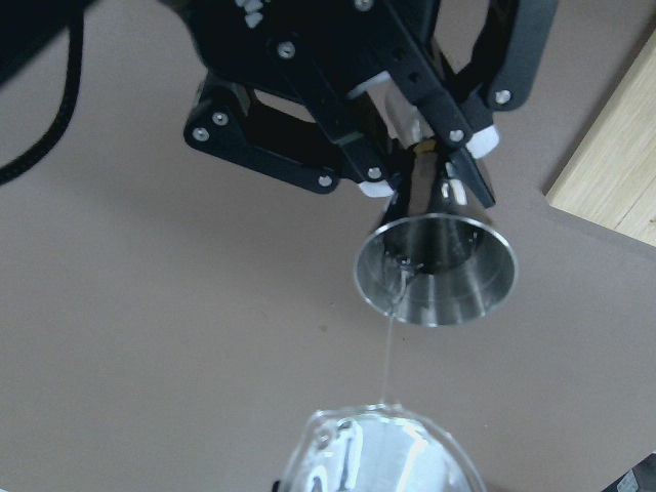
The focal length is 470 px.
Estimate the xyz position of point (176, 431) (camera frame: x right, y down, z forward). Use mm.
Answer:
(-238, 291, 739)

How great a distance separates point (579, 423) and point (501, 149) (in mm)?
376

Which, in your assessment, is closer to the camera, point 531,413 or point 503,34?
point 503,34

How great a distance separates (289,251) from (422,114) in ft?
1.236

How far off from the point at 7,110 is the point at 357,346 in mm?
462

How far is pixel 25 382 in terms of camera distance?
743 millimetres

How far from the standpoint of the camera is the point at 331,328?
0.569m

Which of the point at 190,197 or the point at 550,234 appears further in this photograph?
the point at 190,197

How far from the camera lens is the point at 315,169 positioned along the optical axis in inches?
6.84

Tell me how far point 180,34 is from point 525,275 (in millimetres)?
401

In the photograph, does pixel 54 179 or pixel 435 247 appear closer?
pixel 435 247

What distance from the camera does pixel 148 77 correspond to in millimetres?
444

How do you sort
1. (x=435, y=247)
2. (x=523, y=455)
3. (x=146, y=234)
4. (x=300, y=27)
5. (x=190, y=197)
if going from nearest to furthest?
1. (x=300, y=27)
2. (x=435, y=247)
3. (x=190, y=197)
4. (x=146, y=234)
5. (x=523, y=455)

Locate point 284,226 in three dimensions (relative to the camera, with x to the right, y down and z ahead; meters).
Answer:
(-0.048, -0.020, 0.504)

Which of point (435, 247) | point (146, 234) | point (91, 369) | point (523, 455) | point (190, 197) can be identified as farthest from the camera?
point (91, 369)

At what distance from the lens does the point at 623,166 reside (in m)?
0.394

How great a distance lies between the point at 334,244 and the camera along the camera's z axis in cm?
50.5

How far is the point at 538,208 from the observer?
443 millimetres

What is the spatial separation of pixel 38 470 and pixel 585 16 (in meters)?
1.094

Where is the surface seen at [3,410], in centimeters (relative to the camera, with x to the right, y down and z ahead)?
(-55.0, 28.0, 79.6)

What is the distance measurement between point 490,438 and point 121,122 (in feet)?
1.910

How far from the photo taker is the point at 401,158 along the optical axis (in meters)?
0.187

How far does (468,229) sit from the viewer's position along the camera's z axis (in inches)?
6.49
